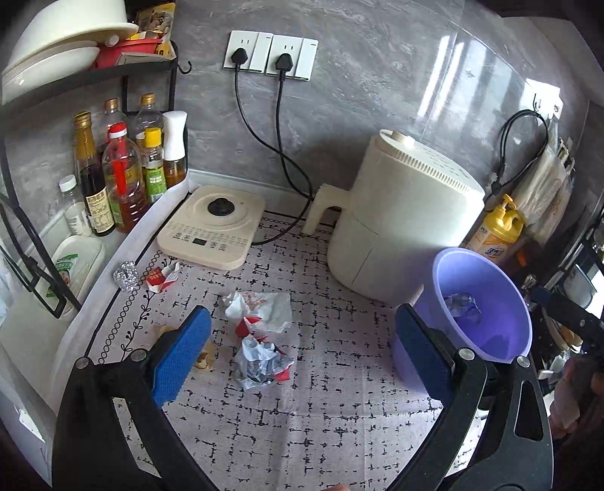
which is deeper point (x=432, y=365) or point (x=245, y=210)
Point (x=245, y=210).
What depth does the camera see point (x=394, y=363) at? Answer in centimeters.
30.9 centimetres.
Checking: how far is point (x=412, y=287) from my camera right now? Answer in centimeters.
35.4 centimetres.
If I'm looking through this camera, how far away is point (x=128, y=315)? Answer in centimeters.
26.4 centimetres.
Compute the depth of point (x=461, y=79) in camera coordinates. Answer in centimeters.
30.7 centimetres.
